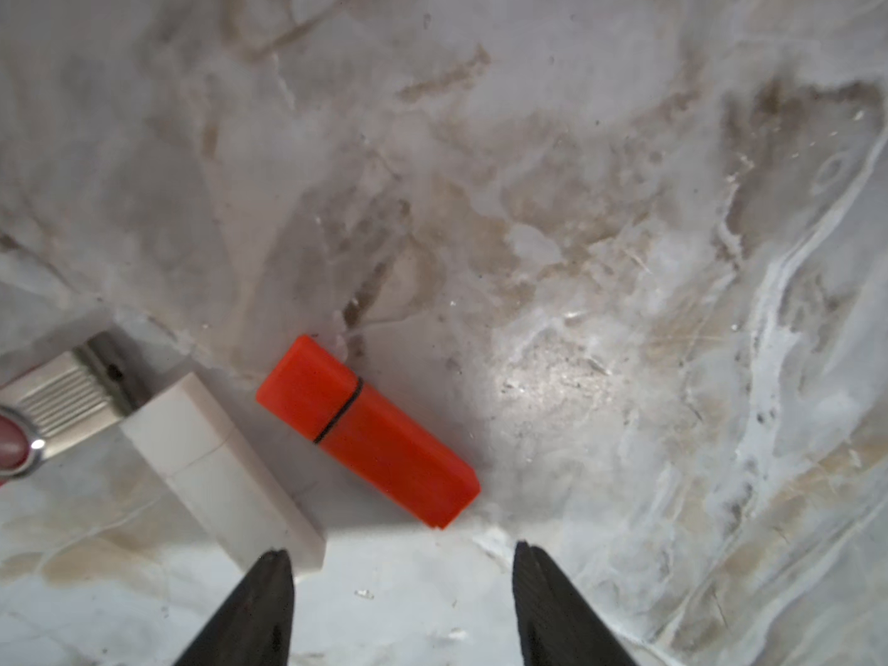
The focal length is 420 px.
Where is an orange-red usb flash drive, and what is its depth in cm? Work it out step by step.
Position in the image: (314, 392)
Opposite edges: (277, 365), (462, 509)
Size in pixels = sqrt((462 - 277)^2 + (509 - 365)^2) = 234 px
True size: about 5.4 cm
Depth = focal length * true size / size in pixels = 420 * 5.4 / 234 = 9.7 cm
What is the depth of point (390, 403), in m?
0.10
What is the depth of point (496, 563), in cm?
11.7
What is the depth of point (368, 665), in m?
0.13
